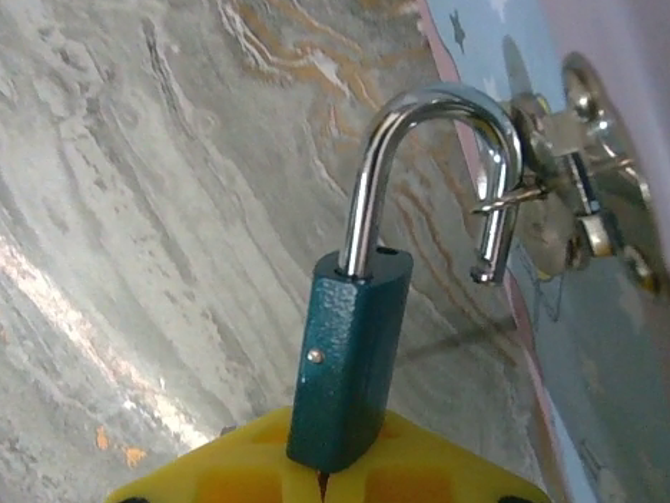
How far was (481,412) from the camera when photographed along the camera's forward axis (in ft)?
0.380

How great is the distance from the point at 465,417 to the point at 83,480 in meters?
0.082

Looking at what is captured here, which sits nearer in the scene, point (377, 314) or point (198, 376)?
point (377, 314)

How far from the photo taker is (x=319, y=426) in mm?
69

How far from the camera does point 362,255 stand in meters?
0.065

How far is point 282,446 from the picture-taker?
0.078m

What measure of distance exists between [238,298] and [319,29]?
5.8 centimetres

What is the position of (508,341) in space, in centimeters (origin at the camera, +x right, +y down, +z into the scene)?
(3.5, 1.8, 11.5)

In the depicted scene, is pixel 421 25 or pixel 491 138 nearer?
pixel 491 138

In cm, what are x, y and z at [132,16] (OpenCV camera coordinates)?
(-4.2, -4.9, 11.3)

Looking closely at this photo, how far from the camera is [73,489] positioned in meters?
0.120

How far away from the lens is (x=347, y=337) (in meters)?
0.065

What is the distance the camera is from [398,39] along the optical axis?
4.38 inches

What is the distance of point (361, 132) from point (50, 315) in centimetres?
7.7

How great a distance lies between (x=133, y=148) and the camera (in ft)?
0.377

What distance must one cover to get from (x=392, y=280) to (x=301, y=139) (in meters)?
0.055

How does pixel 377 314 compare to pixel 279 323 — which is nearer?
pixel 377 314

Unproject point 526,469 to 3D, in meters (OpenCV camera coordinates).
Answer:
(0.039, 0.044, 0.116)

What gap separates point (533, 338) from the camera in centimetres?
10.7

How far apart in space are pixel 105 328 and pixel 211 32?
0.217 ft

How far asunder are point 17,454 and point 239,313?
0.059m
